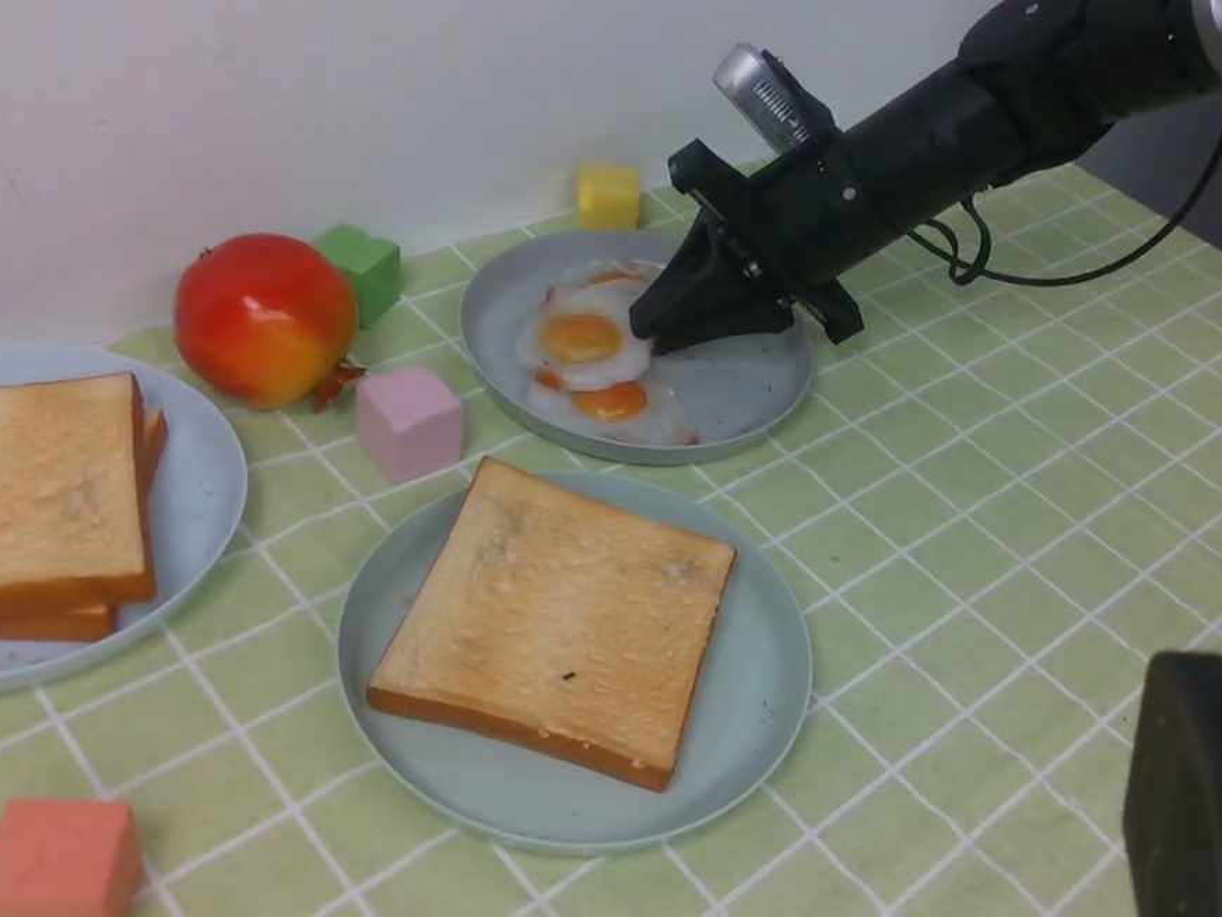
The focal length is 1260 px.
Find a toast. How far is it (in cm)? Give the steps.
Position in the image: (551, 639)
Edges: (424, 581), (701, 662)
Size in the image = sqrt((701 - 424)**2 + (662 - 581)**2) = 289 px
Physical size ~ 11.4 cm
Depth = focal length * physical size / size in the image = 1260 * 11.4 / 289 = 49.7 cm
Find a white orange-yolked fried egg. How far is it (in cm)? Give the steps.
Position in the image: (632, 411)
Edges: (532, 410), (684, 410)
Size in the image = 684 - 532 = 152 px
Physical size ~ 8.2 cm
Depth = focal length * physical size / size in the image = 1260 * 8.2 / 152 = 68.0 cm
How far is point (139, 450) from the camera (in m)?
0.536
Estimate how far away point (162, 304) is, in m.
0.625
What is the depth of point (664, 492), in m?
0.606
